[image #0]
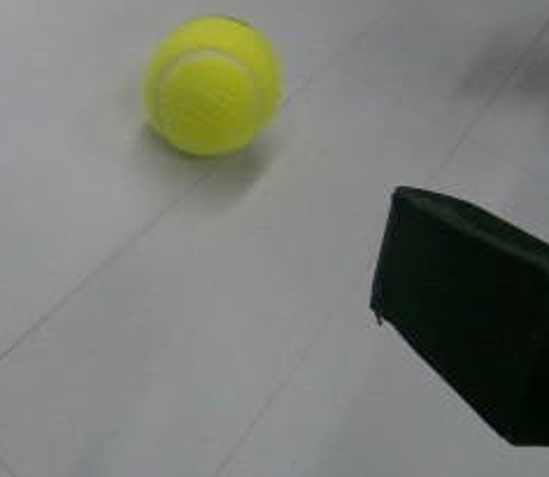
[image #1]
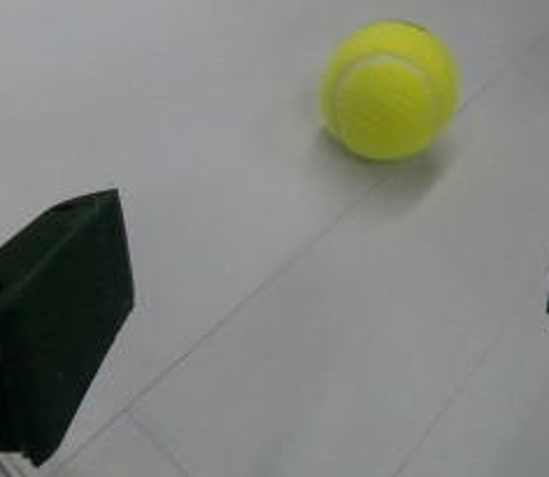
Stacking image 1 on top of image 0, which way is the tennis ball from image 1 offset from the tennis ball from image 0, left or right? right
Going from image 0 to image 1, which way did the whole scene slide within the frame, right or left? right
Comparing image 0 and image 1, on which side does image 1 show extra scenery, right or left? left
